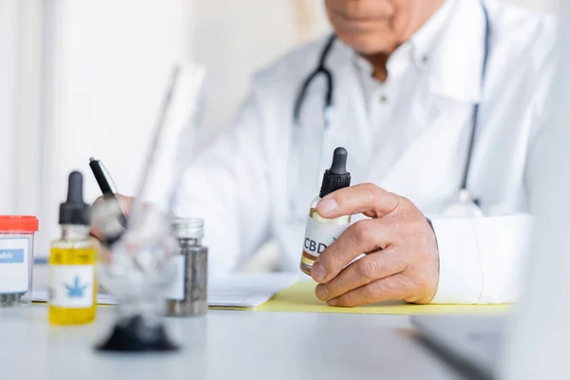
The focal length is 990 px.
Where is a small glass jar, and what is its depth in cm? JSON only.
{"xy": [189, 270], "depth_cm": 75.7}
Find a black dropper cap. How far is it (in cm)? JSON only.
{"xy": [74, 203], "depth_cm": 70.7}
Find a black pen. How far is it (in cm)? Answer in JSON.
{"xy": [105, 186], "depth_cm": 85.8}
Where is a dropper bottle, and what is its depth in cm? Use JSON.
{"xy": [73, 263], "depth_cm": 71.6}
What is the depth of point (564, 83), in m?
0.540
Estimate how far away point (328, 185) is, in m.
0.825
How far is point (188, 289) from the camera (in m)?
0.769
